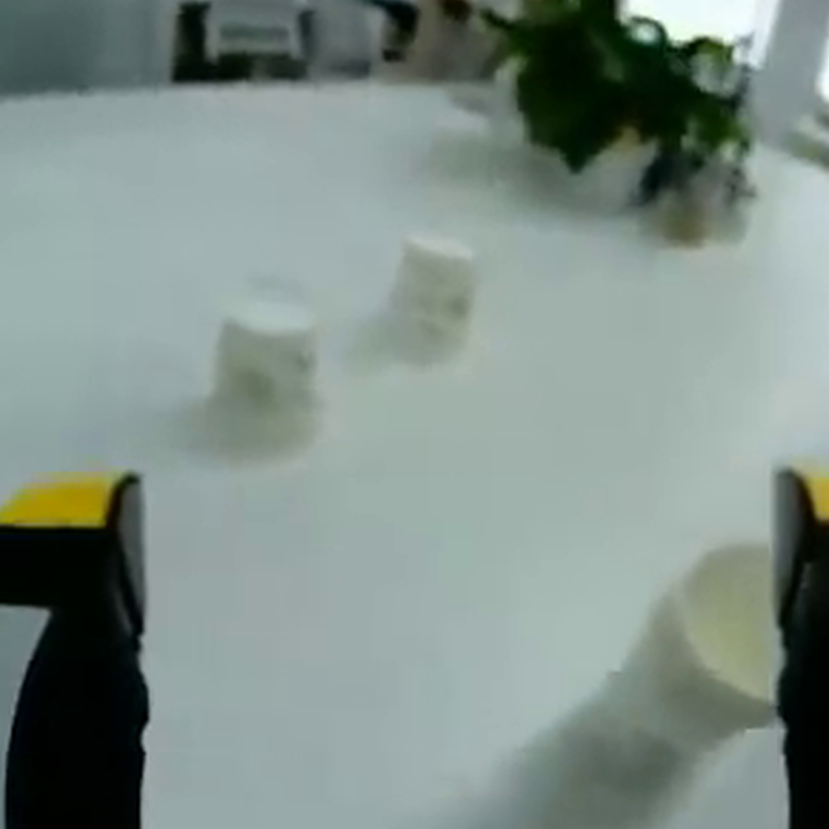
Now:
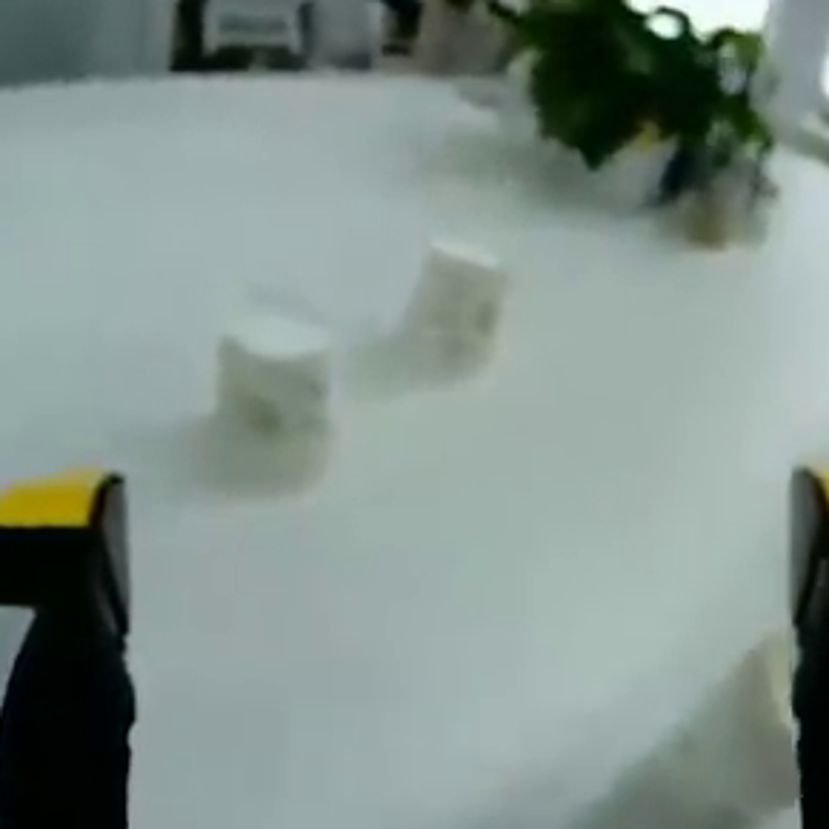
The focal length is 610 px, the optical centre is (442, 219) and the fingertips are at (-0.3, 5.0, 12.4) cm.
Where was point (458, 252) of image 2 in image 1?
[435, 246]
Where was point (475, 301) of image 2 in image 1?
[451, 289]
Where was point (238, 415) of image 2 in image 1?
[234, 390]
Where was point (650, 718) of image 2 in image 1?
[600, 672]
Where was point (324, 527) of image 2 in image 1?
[314, 500]
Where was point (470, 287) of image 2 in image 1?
[446, 277]
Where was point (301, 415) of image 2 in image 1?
[292, 390]
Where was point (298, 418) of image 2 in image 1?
[289, 393]
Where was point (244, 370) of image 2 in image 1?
[241, 351]
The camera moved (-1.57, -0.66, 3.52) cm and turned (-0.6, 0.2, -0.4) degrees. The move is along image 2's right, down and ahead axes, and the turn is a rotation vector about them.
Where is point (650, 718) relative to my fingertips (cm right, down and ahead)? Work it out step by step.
Same point in image 1: (600, 672)
Lens distortion: too large to triangulate
Depth by eye ≈ 18.9 cm
Right of the camera ≈ 9.2 cm
Down from the camera ≈ 22.0 cm
Offset = (right, down, depth) - fingertips = (9.2, 22.0, 18.9) - (-0.3, 5.0, 12.4) = (9.5, 17.0, 6.5) cm
Would the fingertips close on that exact spot? no
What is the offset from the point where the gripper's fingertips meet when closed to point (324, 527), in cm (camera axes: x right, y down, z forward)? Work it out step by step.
Same point in image 1: (314, 500)
Lens distortion: too large to triangulate
Depth by eye ≈ 26.6 cm
Right of the camera ≈ -5.7 cm
Down from the camera ≈ 15.0 cm
Offset = (right, down, depth) - fingertips = (-5.7, 15.0, 26.6) - (-0.3, 5.0, 12.4) = (-5.4, 10.0, 14.2) cm
Would the fingertips close on that exact spot? no
